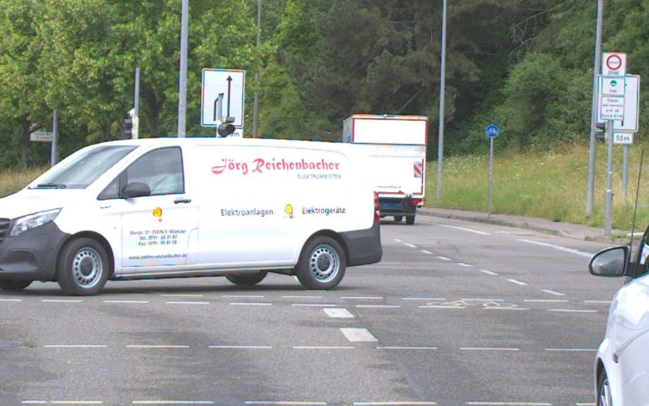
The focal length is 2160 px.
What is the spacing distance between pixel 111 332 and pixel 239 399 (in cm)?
557

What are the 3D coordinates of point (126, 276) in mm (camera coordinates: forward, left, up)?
(25143, 2306, -845)

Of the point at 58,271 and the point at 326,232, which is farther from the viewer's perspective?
the point at 326,232

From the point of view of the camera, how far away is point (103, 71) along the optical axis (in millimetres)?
67983

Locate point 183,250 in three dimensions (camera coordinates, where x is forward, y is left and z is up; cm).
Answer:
(2561, 167, -57)

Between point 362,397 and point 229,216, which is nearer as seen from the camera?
point 362,397

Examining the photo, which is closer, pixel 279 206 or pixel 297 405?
pixel 297 405

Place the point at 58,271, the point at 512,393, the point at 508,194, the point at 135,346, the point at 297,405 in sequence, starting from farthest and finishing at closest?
the point at 508,194 → the point at 58,271 → the point at 135,346 → the point at 512,393 → the point at 297,405

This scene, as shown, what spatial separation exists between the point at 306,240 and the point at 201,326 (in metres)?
6.59

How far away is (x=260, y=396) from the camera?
557 inches

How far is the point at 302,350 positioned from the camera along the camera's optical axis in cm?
1766

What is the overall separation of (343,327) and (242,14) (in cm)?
5024

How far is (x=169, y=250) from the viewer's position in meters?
25.5

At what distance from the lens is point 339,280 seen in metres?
27.0

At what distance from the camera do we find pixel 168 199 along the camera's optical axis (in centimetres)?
2545

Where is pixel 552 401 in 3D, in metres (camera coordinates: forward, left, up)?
(14.19, -1.49, -1.29)

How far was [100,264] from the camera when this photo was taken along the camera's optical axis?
24870 millimetres

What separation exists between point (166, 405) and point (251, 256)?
1258 cm

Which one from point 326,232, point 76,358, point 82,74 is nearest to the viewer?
point 76,358

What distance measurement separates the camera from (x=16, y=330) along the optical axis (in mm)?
19080

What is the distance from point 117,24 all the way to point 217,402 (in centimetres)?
5599

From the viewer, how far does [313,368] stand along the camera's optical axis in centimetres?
1619

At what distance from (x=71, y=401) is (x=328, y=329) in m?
6.27
